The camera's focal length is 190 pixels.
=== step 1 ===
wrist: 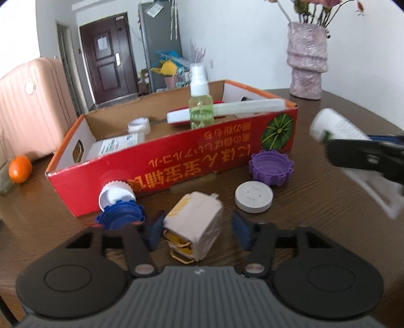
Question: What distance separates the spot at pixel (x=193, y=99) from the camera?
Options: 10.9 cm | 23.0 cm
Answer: 23.0 cm

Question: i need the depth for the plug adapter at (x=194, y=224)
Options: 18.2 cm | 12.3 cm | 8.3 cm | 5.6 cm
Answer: 12.3 cm

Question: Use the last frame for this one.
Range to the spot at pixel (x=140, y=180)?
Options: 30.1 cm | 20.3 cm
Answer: 20.3 cm

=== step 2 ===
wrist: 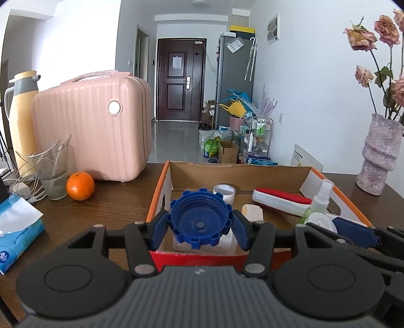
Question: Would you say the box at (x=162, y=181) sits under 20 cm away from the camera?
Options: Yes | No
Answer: No

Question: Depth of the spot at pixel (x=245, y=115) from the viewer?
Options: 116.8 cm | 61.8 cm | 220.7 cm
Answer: 220.7 cm

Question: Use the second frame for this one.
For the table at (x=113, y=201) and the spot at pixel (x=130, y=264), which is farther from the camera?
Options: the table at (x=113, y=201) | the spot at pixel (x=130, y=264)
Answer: the table at (x=113, y=201)

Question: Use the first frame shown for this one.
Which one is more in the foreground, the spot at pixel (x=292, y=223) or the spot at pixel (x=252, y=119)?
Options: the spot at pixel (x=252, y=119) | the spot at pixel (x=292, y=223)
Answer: the spot at pixel (x=292, y=223)

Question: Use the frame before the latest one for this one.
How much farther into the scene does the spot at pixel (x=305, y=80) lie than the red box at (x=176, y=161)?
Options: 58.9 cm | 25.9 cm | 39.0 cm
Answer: 25.9 cm

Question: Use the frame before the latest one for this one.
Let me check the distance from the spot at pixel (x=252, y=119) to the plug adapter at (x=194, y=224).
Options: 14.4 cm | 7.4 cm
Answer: 14.4 cm

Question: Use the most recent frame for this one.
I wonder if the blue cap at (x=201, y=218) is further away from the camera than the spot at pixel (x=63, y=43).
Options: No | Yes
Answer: No

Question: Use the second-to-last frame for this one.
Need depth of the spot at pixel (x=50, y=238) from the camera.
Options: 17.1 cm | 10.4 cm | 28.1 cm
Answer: 17.1 cm

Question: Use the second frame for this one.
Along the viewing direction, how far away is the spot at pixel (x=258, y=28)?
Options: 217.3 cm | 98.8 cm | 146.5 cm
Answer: 217.3 cm

